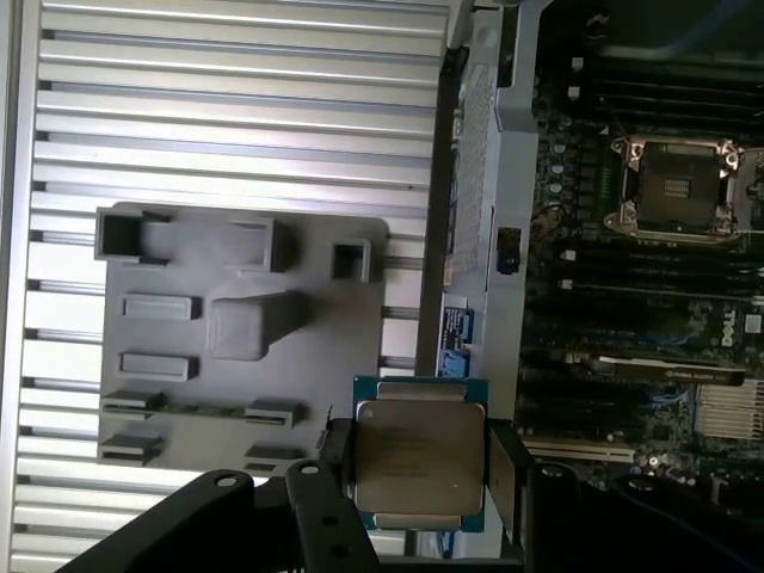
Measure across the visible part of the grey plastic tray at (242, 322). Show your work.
Actual span: about 21.6 cm
Edges: (104, 334), (379, 350)
Apparent span = sqrt((379 - 104)^2 + (350 - 334)^2) = 275 px
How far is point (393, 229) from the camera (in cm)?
37.0
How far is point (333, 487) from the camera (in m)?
0.103
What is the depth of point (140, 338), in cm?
36.8
